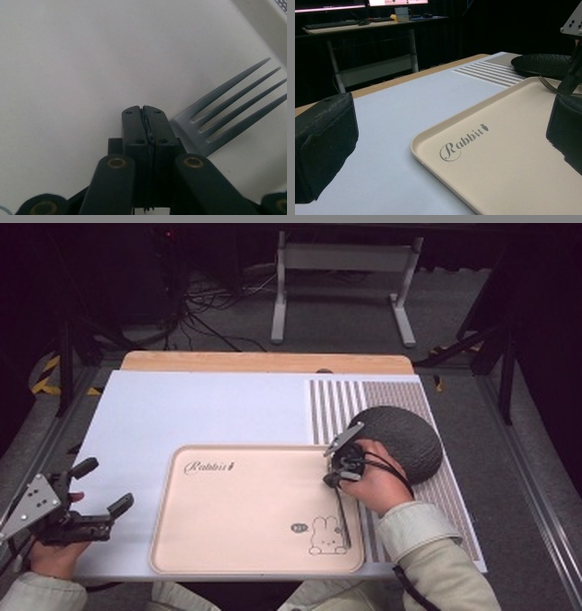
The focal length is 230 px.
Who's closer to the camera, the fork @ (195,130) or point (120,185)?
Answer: point (120,185)
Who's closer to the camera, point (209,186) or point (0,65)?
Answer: point (209,186)
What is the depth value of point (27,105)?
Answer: 113 mm
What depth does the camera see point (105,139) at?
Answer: 114 mm
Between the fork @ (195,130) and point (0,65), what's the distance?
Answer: 105 mm
